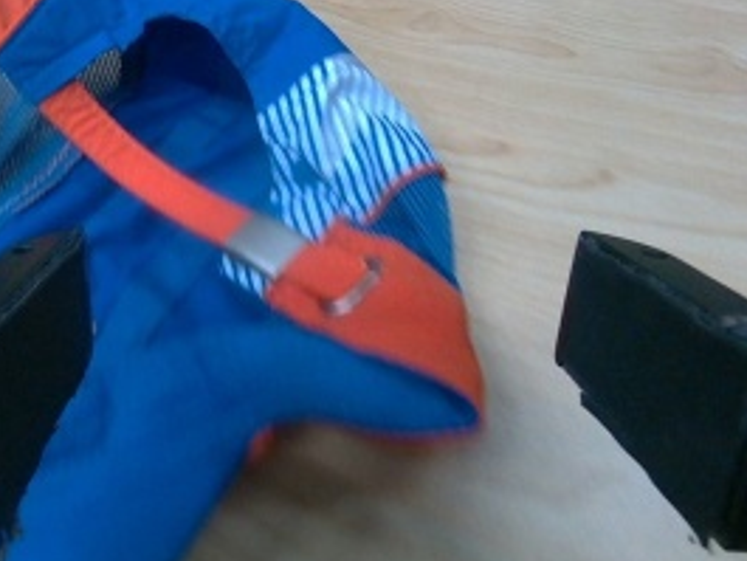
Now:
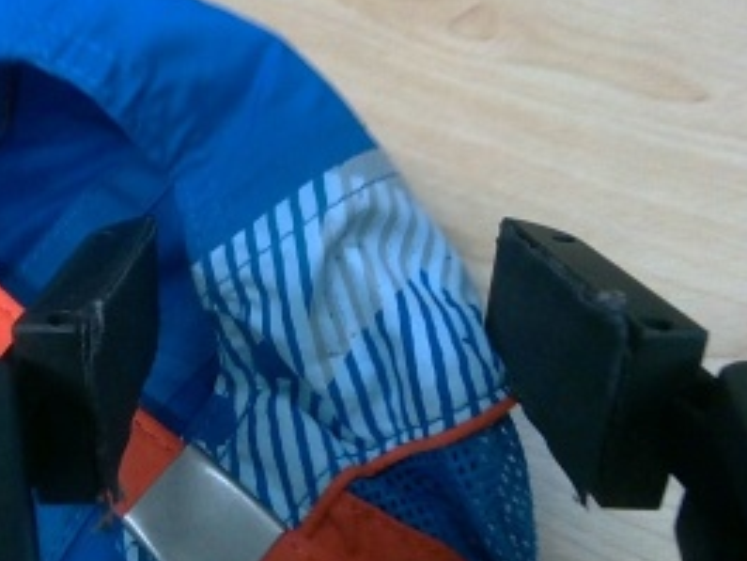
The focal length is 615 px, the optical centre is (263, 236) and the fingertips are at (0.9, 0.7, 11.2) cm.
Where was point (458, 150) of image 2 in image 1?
[413, 91]
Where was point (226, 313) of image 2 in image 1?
[276, 142]
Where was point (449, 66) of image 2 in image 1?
[409, 46]
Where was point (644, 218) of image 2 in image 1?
[531, 120]
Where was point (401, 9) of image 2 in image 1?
[378, 18]
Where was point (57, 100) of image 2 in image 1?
[169, 70]
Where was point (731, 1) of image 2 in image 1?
[595, 0]
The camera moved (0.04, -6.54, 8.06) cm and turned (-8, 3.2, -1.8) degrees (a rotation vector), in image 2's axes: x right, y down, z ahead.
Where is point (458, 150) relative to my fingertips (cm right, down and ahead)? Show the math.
Match in image 1: (413, 91)
Lens distortion: small
Corrected for the turn = (413, 91) rotated by (8, -3.2, 1.8) degrees = (389, 4)
Shift in y = 4 - 150 = -146 px
Pixels from centre = 4 - 236 = -232 px
Depth = (focal length * move down - pixels from centre * move ahead) / shift = (615 * (-6.54) - (-232) * 8.06) / (-146) = (-4022.1 - (-1869.92)) / (-146) = -2152.18 / (-146) = 14.7 cm
Right of the camera = (x - centre x) * depth / focal length = (458 - 263) * 14.7 / 615 = 4.7 cm
Down from the camera = (y - centre y) * depth / focal length = (150 - 236) * 14.7 / 615 = -2.1 cm
Offset = (right, down, depth) - fingertips = (4.7, -2.1, 14.7) - (0.9, 0.7, 11.2) = (3.8, -2.8, 3.5) cm
Would the fingertips close on that exact spot? no
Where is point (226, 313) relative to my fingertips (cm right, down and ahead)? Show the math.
Match in image 1: (276, 142)
Lens distortion: small
Corrected for the turn = (276, 142) rotated by (8, -3.2, 1.8) degrees = (246, 51)
Shift in y = 51 - 313 = -262 px
Pixels from centre = 51 - 236 = -185 px
Depth = (focal length * move down - pixels from centre * move ahead) / shift = (615 * (-6.54) - (-185) * 8.06) / (-262) = (-4022.1 - (-1491.1)) / (-262) = -2531 / (-262) = 9.7 cm
Right of the camera = (x - centre x) * depth / focal length = (226 - 263) * 9.7 / 615 = -0.6 cm
Down from the camera = (y - centre y) * depth / focal length = (313 - 236) * 9.7 / 615 = 1.2 cm
Offset = (right, down, depth) - fingertips = (-0.6, 1.2, 9.7) - (0.9, 0.7, 11.2) = (-1.5, 0.5, -1.5) cm
Would the fingertips close on that exact spot? yes
